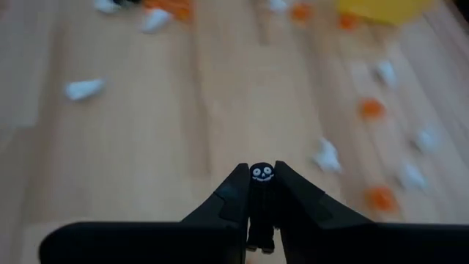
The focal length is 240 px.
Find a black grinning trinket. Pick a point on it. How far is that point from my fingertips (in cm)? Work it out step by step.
Where the fingertips would meet: pixel (260, 173), depth ≈ 10.9 cm
Black grinning trinket: pixel (261, 192), depth ≈ 9.5 cm
Forward = object depth - fingertip depth = 9.5 - 10.9 = -1.4 cm
Right of the fingertips ≈ -0.1 cm
Down from the fingertips ≈ 0.5 cm
Distance = √(forward² + right² + down²) = √((-1.4)² + (-0.1)² + 0.5²) = 1.5 cm
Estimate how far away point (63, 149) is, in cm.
19.0
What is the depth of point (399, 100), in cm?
26.2
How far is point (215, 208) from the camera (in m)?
0.065
